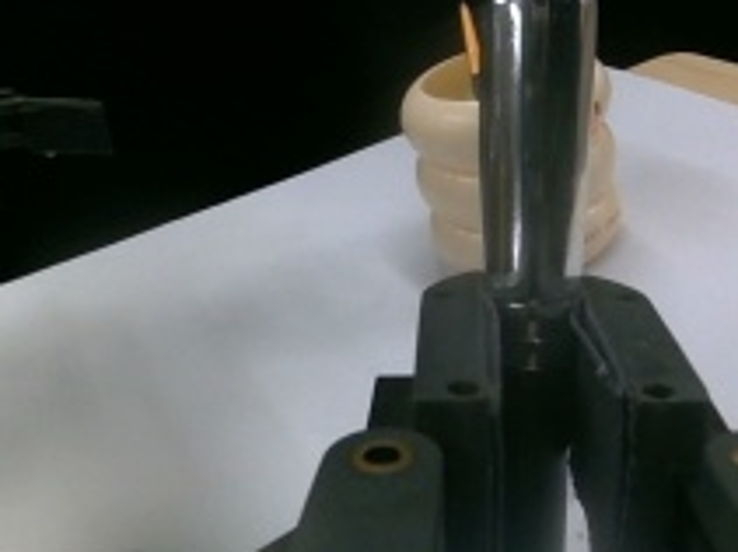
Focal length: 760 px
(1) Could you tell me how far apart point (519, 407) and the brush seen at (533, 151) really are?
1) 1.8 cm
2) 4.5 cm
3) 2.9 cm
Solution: 3
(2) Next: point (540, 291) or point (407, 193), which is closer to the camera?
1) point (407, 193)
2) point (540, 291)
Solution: 2
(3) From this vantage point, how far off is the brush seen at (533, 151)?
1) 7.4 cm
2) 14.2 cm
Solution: 1
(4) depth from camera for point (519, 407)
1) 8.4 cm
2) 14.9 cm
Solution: 1
